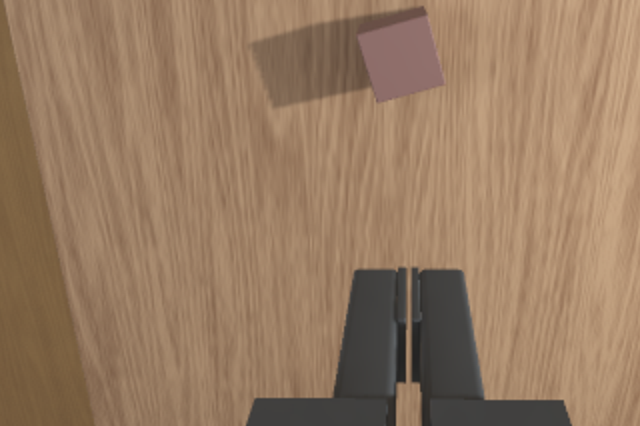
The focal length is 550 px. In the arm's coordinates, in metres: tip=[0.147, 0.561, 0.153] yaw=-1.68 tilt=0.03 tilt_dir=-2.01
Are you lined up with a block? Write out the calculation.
Block: at (401, 55)
Where the gripper would land: (398, 67)
Error right in the image: about 0.001 m
Error up in the image: about 0.008 m
Image right, in the arm's axes = (cos(yaw), sin(yaw)) = (cos(-1.68), sin(-1.68)) = (-0.109, -0.994)
Image up, in the arm's axes = (-sin(yaw), cos(yaw)) = (0.994, -0.109)
Move = error right * image right + error up * image up = 0.001 * (-0.109, -0.994) + 0.008 * (0.994, -0.109) = (0.008, -0.002) m
New position = tip + move = (0.147, 0.561) + (0.008, -0.002) = (0.155, 0.559) m
Distance to move = sqrt(0.008^2 + (-0.002)^2) = 0.008 m
Lined up (within 0.02 m)? 0.008 < 0.02, so yes
